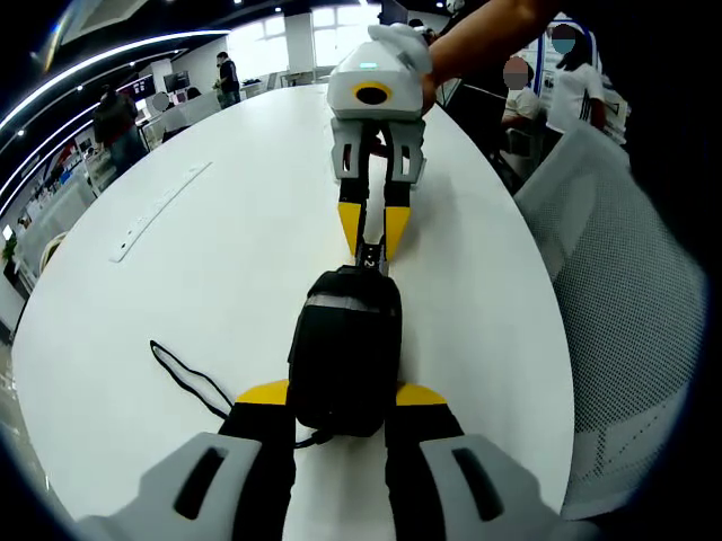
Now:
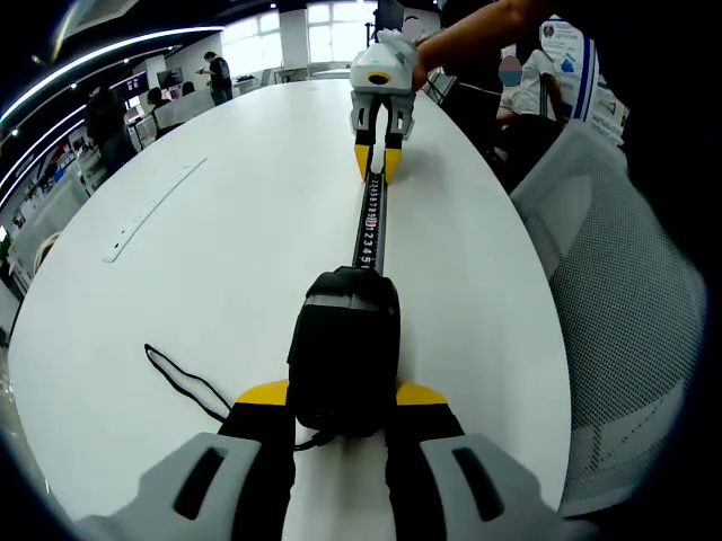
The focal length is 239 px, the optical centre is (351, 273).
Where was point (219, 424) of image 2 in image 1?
[220, 422]
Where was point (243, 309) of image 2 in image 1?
[247, 309]
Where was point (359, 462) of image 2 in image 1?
[359, 463]
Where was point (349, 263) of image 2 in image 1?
[352, 262]
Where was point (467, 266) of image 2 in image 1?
[470, 268]
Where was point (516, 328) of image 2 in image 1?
[518, 330]
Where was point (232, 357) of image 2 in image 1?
[236, 356]
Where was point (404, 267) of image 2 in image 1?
[409, 269]
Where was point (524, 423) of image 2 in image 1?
[526, 425]
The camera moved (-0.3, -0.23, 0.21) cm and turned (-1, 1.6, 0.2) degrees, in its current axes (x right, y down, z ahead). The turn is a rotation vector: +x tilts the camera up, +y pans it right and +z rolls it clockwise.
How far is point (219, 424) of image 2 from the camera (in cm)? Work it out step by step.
In image 1: (220, 422)
Lens distortion: too large to triangulate
Estimated depth ≈ 12.3 cm
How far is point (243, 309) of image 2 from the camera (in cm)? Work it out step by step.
In image 1: (247, 309)
Lens distortion: too large to triangulate
Estimated depth ≈ 18.2 cm
